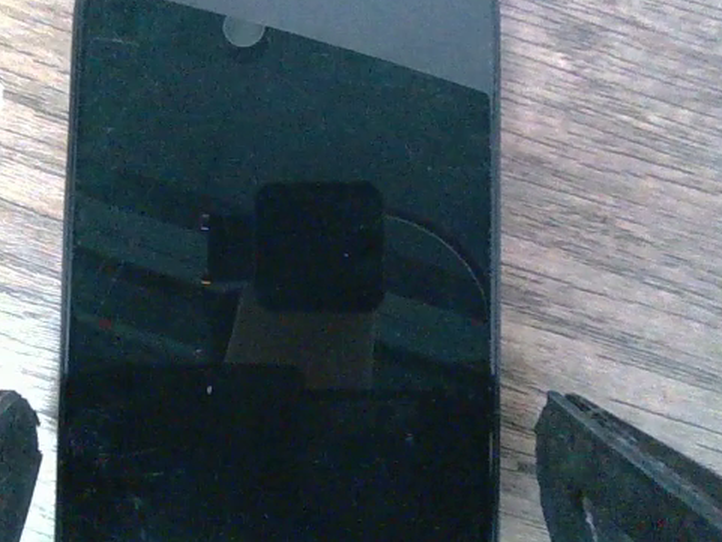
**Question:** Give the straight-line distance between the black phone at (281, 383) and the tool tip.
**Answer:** About 0.8 centimeters

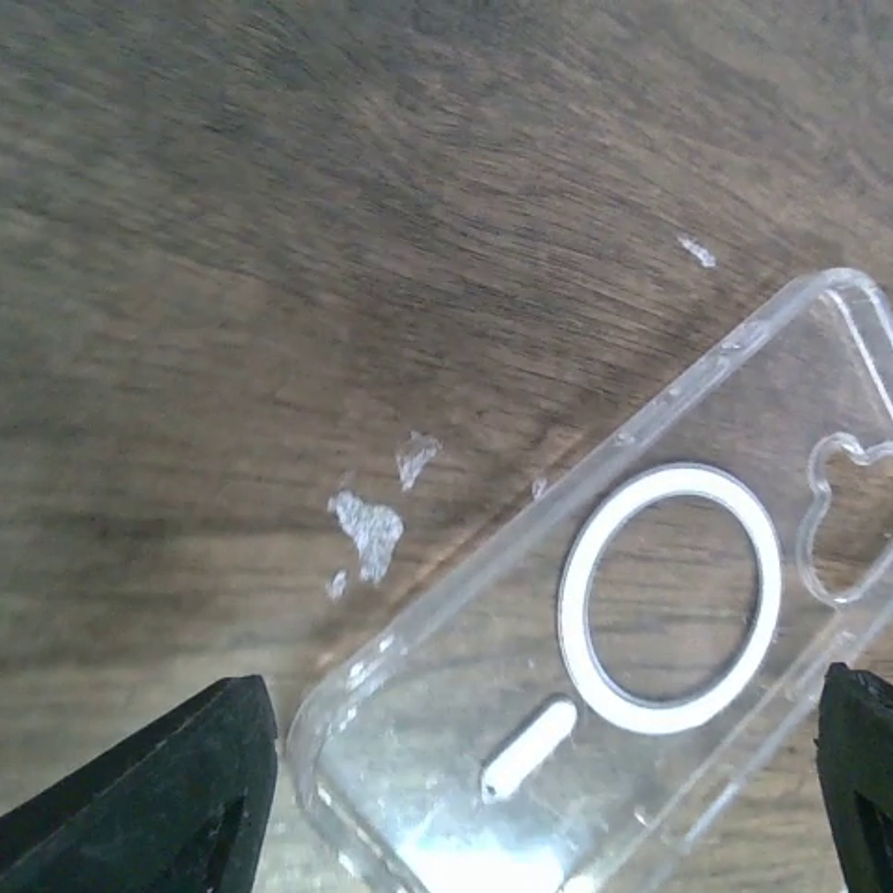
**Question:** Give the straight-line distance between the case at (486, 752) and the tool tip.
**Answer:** About 4.6 centimeters

